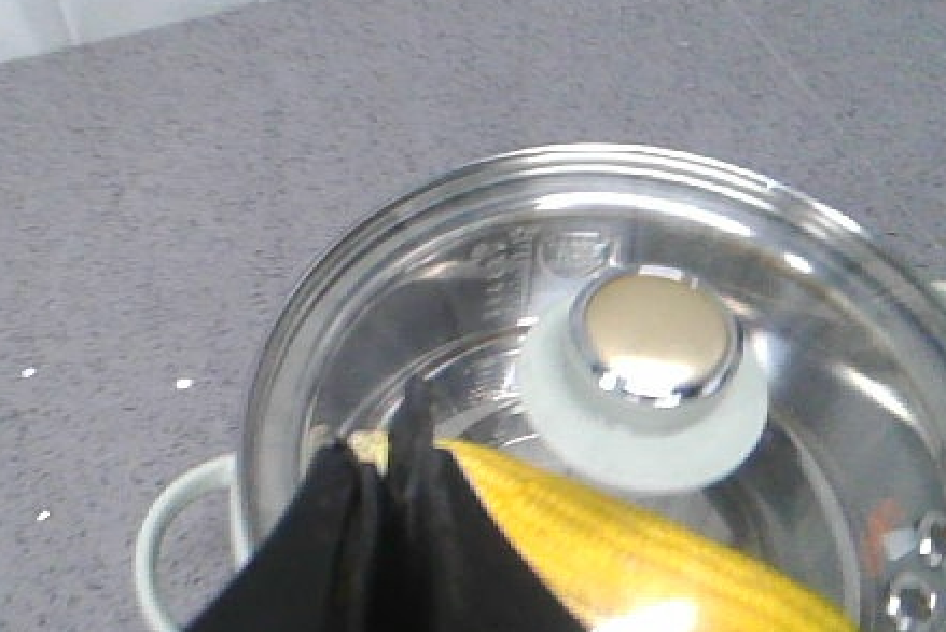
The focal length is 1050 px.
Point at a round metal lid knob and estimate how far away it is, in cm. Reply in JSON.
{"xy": [656, 339], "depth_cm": 28.2}
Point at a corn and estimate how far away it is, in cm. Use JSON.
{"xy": [703, 620], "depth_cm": 33.2}
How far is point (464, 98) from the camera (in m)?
0.615
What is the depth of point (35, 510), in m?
0.468
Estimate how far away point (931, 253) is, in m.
0.538
